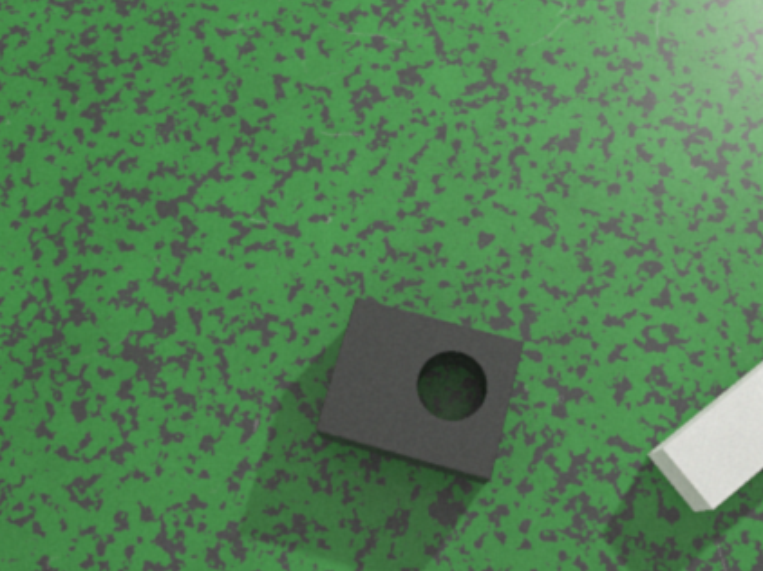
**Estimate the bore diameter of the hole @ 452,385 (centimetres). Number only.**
2.9

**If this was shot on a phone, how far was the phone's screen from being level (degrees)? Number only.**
17

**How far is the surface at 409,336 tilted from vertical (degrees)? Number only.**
90

